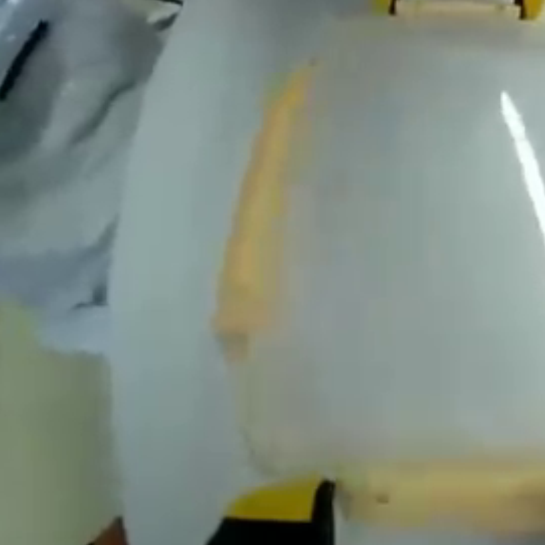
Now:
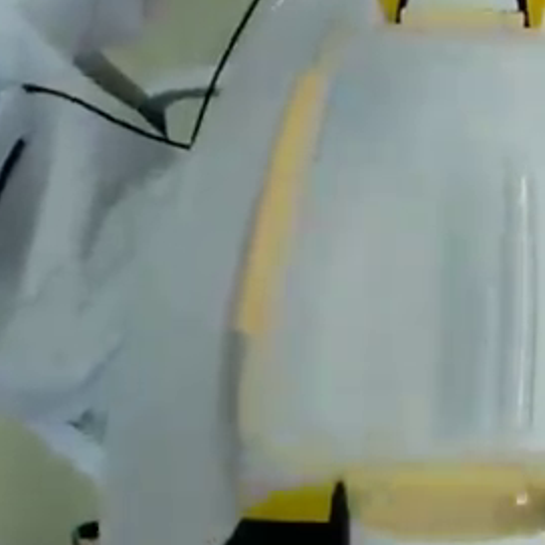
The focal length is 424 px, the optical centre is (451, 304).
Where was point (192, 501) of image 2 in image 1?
[269, 65]
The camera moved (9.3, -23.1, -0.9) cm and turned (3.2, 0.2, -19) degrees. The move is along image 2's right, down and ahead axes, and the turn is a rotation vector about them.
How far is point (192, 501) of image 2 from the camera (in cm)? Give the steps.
Match in image 1: (269, 65)
Lens distortion: too large to triangulate
Depth ≈ 17.8 cm
